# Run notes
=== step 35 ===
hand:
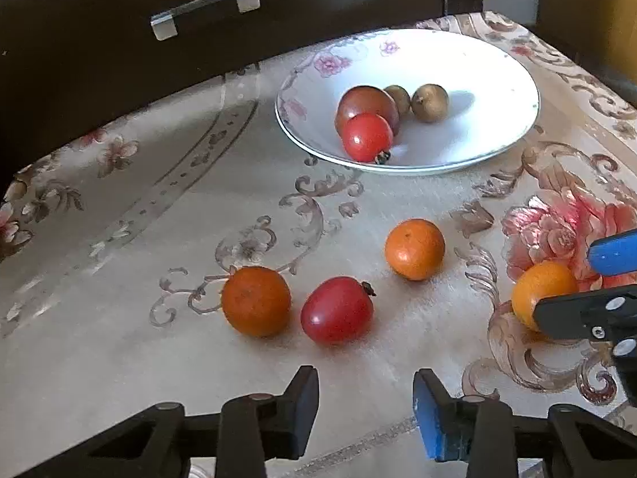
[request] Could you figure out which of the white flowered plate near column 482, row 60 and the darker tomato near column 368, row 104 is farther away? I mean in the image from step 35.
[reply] The farther one is the white flowered plate.
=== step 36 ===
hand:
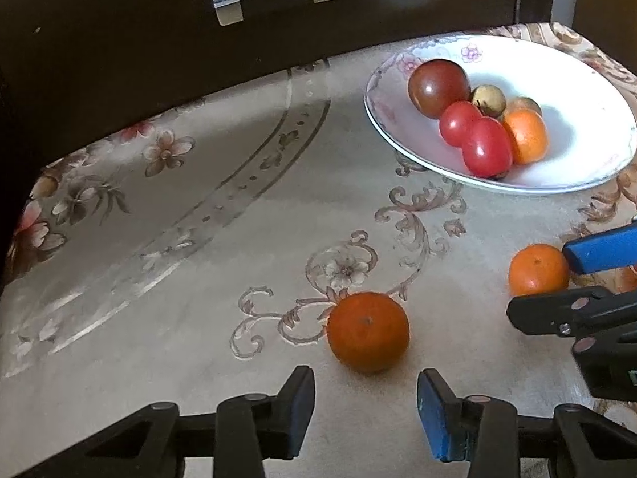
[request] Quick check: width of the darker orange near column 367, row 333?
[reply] roughly 3.5 cm
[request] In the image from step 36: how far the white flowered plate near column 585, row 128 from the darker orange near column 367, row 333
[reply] It's about 21.6 cm.
